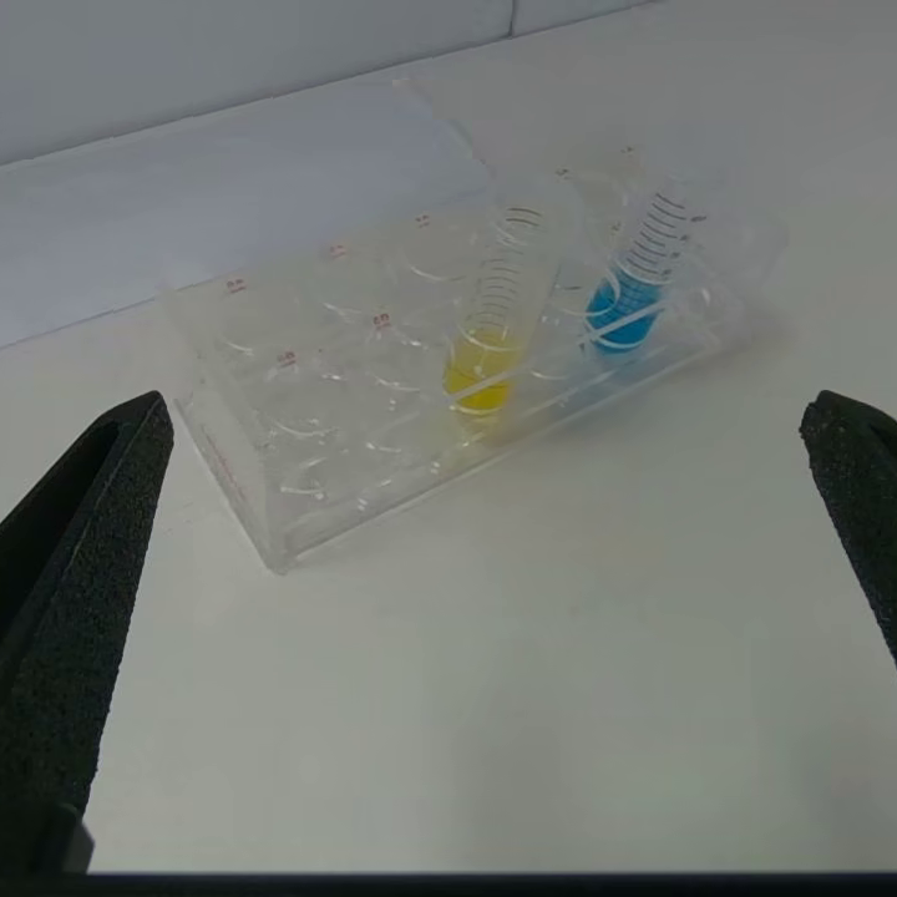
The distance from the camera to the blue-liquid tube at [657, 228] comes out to twenty-nine centimetres.
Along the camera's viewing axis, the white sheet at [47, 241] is thirty-seven centimetres out.
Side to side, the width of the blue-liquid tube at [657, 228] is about two centimetres.
